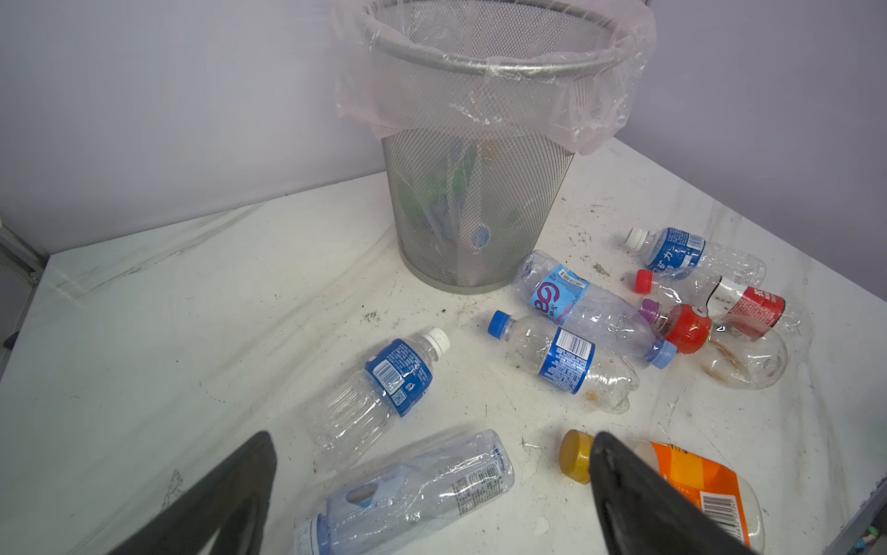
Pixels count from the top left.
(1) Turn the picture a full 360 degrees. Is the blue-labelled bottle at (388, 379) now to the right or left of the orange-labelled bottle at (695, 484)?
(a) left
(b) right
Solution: (a)
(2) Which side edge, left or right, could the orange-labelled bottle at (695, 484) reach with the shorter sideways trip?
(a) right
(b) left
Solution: (a)
